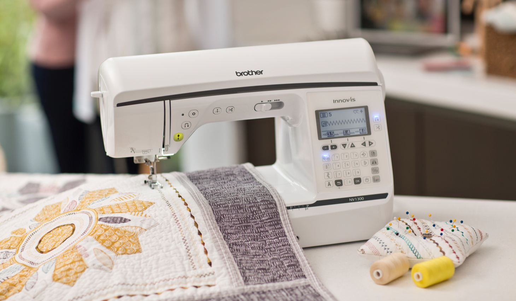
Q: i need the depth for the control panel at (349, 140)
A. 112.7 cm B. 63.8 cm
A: A. 112.7 cm
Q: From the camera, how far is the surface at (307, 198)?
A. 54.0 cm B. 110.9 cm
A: B. 110.9 cm
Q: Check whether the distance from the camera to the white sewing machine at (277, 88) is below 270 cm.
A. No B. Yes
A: B. Yes
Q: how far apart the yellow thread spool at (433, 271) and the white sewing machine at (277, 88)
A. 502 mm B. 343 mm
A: B. 343 mm
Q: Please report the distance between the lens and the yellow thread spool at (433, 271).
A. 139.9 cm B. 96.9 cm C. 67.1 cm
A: B. 96.9 cm
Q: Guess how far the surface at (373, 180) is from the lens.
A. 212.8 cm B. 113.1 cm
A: B. 113.1 cm
